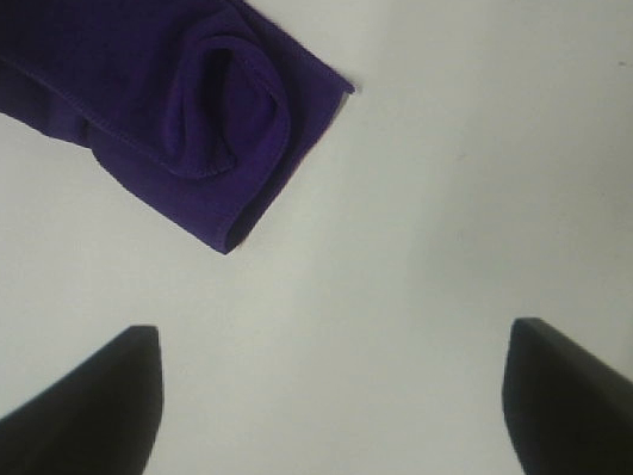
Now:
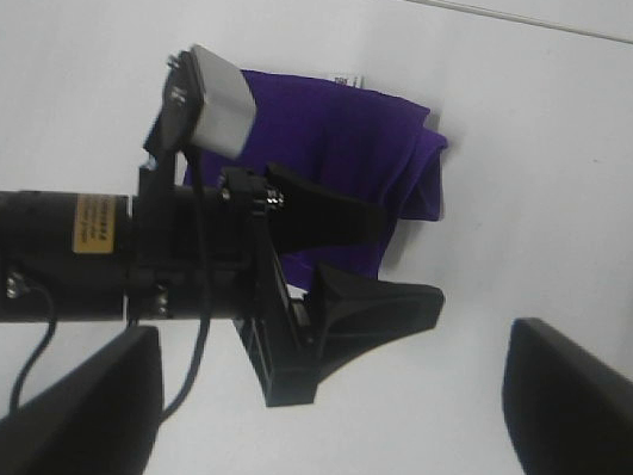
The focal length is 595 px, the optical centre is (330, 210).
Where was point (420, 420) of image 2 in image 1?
[388, 400]
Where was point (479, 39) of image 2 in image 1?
out of view
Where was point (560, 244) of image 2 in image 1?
[572, 176]
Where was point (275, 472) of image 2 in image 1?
[214, 462]
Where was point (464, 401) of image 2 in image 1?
[443, 377]
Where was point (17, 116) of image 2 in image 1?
out of view
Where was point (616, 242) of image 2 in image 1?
out of view
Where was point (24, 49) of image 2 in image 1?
out of view
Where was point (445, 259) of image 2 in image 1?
[420, 200]
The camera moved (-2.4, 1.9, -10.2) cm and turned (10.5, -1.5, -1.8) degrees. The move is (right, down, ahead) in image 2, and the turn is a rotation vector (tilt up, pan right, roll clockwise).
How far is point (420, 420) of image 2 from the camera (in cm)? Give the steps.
Match in image 1: (388, 400)
Lens distortion: small
Without the rotation = (388, 400) rotated by (-10.5, 1.5, 1.8) degrees = (401, 532)
Shift in y = 532 - 420 = 112 px
Pixels from centre = 532 - 210 = 322 px
Depth = (focal length * move down - pixels from centre * move ahead) / shift = (595 * 1.9 - 322 * (-10.2)) / 112 = (1130.5 - (-3284.4)) / 112 = 4414.9 / 112 = 39.4 cm
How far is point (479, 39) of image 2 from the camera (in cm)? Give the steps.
Match in image 1: out of view, so can't triangulate
Depth by eye: about 42.5 cm
